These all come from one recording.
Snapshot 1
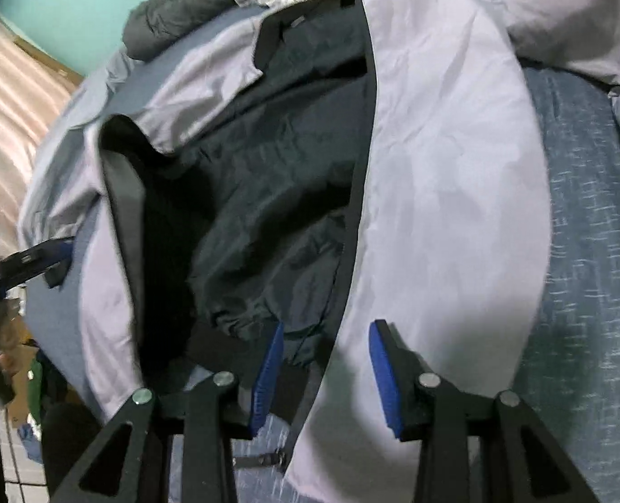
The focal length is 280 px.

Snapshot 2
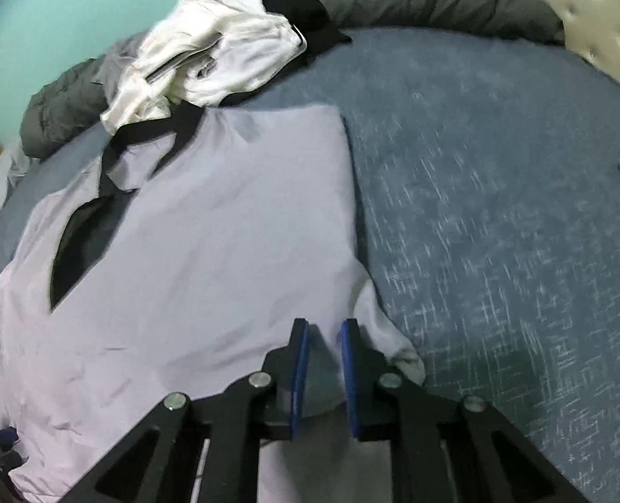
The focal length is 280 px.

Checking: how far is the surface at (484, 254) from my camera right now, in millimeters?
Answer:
148 mm
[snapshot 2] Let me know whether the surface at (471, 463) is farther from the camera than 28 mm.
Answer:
yes
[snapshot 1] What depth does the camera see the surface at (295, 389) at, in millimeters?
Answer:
151 mm
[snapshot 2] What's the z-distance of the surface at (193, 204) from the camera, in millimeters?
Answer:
190 mm
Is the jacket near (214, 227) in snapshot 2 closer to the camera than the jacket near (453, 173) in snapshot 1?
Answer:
no
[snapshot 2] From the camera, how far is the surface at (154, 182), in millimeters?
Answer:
250 mm
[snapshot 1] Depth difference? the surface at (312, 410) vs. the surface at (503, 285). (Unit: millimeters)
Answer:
34 mm
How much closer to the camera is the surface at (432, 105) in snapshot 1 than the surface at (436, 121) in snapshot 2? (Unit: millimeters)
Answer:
80 mm
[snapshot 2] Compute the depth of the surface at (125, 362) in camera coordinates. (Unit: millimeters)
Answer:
130 mm
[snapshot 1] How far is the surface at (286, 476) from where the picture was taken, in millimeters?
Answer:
127 mm
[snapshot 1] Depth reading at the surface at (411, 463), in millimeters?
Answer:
94 mm
